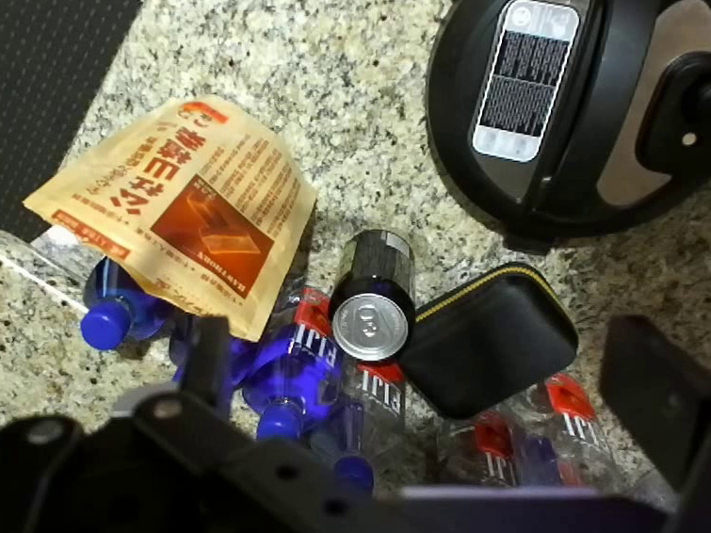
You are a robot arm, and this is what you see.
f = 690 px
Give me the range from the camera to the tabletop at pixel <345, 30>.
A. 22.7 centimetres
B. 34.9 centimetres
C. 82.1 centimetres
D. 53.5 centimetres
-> D
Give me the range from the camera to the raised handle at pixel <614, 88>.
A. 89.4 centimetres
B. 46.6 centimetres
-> B
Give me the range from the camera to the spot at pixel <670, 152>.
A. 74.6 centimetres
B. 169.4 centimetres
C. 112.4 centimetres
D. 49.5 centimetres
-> D
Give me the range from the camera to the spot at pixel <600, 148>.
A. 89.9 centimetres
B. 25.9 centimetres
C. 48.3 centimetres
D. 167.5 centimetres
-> C
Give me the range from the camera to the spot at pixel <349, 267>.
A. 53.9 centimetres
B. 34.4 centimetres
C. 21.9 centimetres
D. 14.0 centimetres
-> A
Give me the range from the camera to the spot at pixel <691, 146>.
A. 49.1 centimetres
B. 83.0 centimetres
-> A
